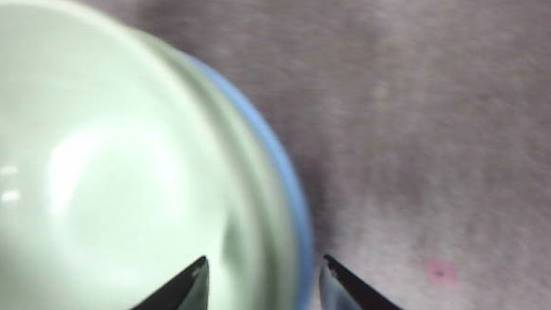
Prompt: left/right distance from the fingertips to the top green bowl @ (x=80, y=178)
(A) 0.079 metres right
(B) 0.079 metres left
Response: B

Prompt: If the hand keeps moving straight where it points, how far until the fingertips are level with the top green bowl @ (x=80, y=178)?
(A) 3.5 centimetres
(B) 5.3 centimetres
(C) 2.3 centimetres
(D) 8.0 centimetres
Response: B

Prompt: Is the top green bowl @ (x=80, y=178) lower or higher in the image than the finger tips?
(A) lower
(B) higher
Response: B

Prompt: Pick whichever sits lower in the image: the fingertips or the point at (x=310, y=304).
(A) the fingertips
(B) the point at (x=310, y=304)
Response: B

